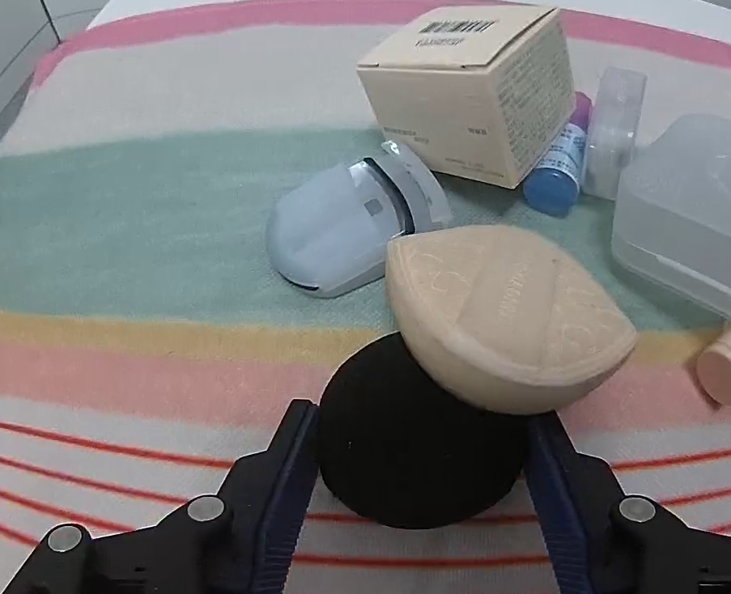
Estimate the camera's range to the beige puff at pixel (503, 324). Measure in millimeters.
103 millimeters

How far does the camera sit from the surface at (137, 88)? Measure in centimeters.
21.2 centimeters

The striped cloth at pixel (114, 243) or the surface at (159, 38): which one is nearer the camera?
the striped cloth at pixel (114, 243)

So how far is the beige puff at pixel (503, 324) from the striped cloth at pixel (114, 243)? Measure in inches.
5.6 inches

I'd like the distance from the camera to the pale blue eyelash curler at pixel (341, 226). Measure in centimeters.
14.8 centimeters

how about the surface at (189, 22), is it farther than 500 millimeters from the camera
no

